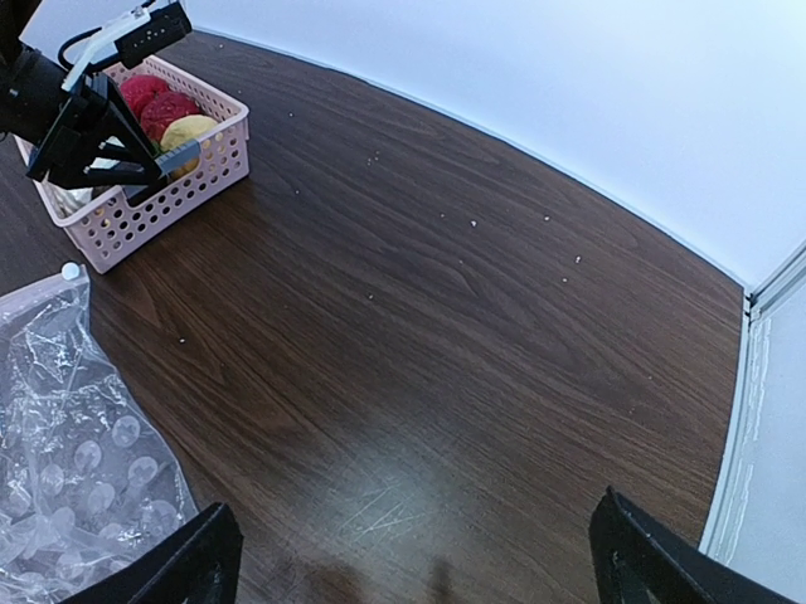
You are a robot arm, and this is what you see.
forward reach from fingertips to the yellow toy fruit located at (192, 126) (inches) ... 13.2
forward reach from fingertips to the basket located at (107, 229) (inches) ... 9.6
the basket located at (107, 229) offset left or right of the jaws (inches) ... left 10.6
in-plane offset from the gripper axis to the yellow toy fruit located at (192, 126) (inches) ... left 8.5 and up 3.9
